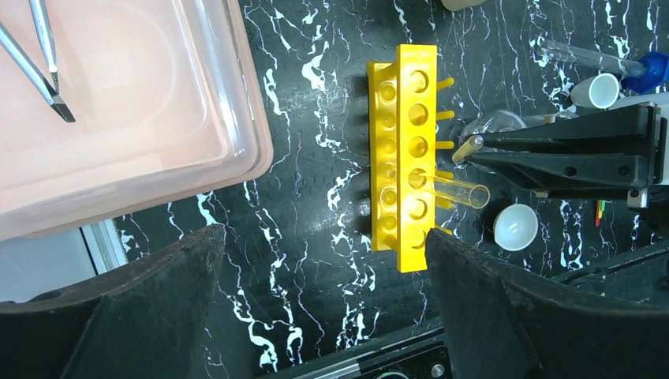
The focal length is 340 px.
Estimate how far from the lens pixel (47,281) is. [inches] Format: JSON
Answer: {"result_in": 14.4}
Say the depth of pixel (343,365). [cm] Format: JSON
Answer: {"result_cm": 46.2}
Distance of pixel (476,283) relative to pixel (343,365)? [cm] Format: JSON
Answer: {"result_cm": 41.9}
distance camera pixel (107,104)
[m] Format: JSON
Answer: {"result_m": 0.335}
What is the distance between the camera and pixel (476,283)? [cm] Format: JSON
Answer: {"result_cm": 9.9}
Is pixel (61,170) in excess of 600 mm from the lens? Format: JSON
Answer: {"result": false}
